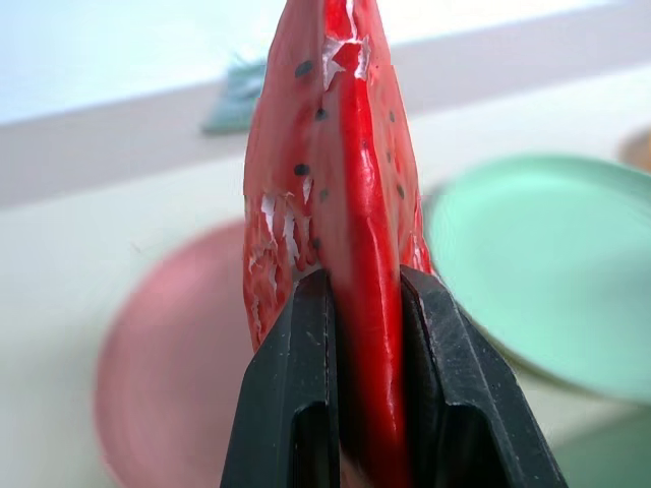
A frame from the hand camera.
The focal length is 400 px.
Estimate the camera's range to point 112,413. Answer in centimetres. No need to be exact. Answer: 21 centimetres
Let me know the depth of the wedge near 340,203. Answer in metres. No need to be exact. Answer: 0.07 metres
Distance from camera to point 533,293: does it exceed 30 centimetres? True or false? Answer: False
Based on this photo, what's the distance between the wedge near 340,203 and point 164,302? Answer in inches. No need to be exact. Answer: 9 inches
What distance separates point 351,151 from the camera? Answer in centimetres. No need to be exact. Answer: 7 centimetres
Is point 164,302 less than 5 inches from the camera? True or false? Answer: False
